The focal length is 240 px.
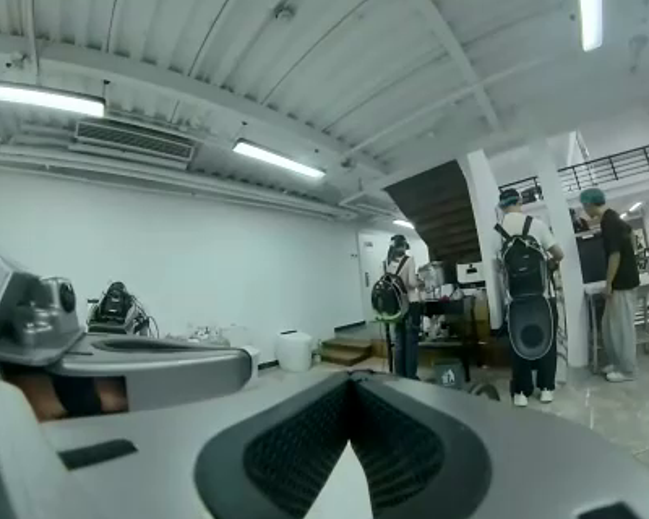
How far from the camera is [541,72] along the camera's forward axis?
4.743 ft

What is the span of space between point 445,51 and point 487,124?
1.222 meters

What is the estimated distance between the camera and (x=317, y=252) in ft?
14.422

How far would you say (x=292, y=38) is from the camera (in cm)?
140.7

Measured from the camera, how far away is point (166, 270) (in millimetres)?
2802

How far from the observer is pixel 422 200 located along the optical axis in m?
3.850

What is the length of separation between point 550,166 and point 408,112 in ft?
5.370

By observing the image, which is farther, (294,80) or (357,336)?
(357,336)

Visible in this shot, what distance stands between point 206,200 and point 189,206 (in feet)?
0.893

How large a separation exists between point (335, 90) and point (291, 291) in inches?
114.05

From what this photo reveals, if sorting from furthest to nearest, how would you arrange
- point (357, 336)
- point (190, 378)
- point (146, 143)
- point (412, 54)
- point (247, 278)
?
1. point (357, 336)
2. point (247, 278)
3. point (146, 143)
4. point (412, 54)
5. point (190, 378)

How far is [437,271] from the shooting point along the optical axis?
12.275 ft

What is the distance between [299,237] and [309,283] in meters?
0.796

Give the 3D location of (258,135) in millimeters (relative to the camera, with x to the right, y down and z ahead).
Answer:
(-761, -1391, 2560)

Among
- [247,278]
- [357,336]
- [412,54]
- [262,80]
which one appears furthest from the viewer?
[357,336]

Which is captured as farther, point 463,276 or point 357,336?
point 357,336

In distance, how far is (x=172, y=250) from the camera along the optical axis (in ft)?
9.474

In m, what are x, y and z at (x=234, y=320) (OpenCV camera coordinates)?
(-1.235, 0.831, 3.245)

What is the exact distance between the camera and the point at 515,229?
1.468 meters

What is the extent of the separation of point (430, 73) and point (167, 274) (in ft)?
11.744

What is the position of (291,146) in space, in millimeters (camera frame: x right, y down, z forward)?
(-426, -1382, 2848)

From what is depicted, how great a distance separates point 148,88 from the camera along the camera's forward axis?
1.491m

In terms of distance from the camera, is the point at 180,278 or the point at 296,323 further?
the point at 296,323
